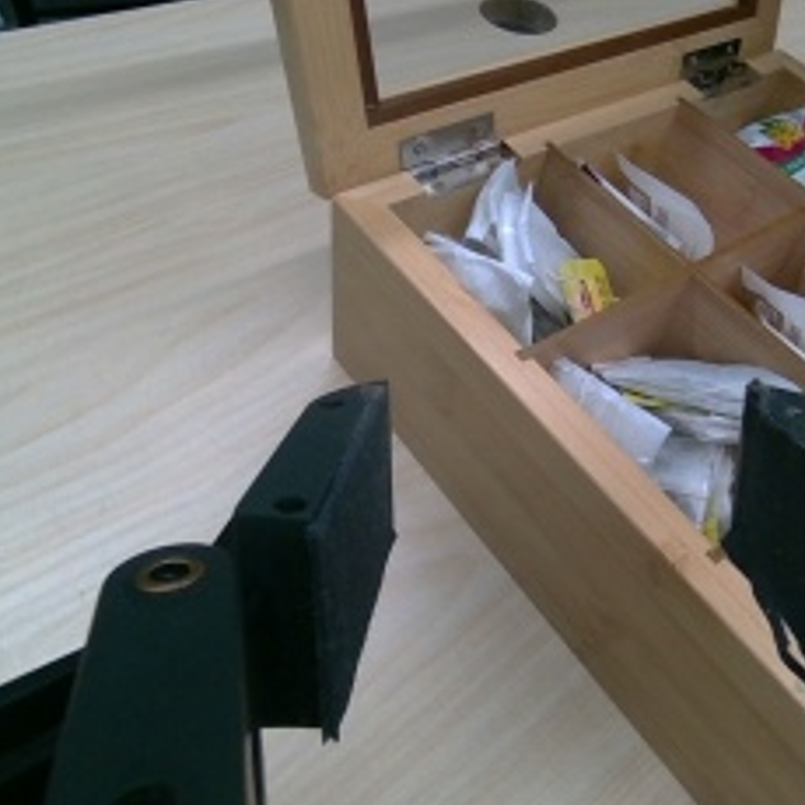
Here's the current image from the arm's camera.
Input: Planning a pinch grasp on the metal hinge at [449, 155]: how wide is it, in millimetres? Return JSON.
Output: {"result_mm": 20}
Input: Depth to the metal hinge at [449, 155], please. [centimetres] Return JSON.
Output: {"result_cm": 25}
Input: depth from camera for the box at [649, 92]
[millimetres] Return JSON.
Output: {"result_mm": 297}
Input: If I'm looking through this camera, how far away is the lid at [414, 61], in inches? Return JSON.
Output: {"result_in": 9}
